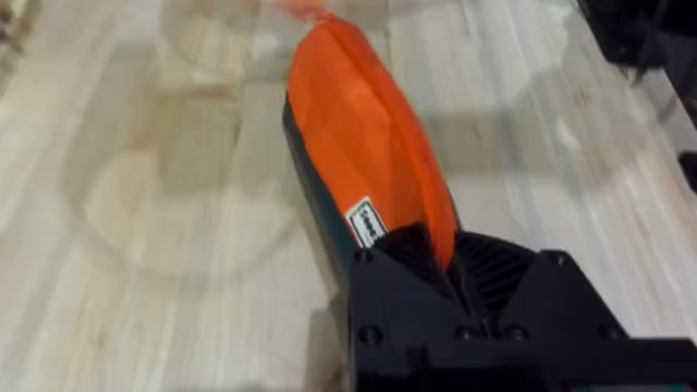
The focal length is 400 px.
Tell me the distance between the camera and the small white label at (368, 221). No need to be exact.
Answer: 21 centimetres.
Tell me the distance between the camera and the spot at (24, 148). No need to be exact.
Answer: 30 centimetres.
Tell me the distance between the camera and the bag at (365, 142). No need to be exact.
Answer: 21 centimetres.
